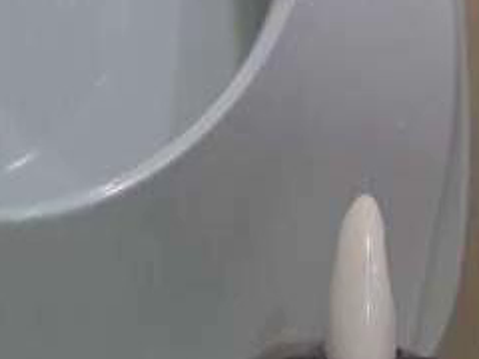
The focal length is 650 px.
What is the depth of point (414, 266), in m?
0.267
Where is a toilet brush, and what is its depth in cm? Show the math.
Position in the image: (360, 310)
Edges: (328, 323), (396, 323)
Apparent size = 396 − 328 = 68 px
Real size ≈ 1.9 cm
Distance = focal length × real size ÷ apparent size = 650 × 1.9 ÷ 68 = 18.2 cm
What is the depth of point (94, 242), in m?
0.178
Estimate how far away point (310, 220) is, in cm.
22.8
